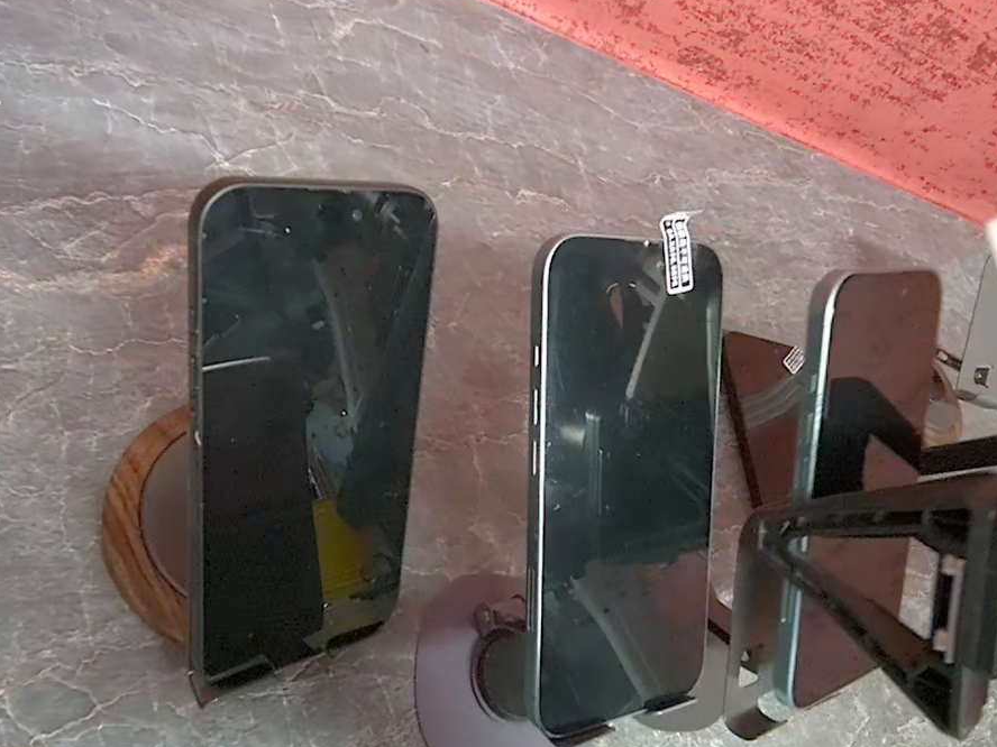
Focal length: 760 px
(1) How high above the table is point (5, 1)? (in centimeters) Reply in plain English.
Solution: Point (5, 1) is 0.0cm above the table.
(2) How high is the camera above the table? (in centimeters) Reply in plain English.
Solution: The camera is 28.4cm above the table.
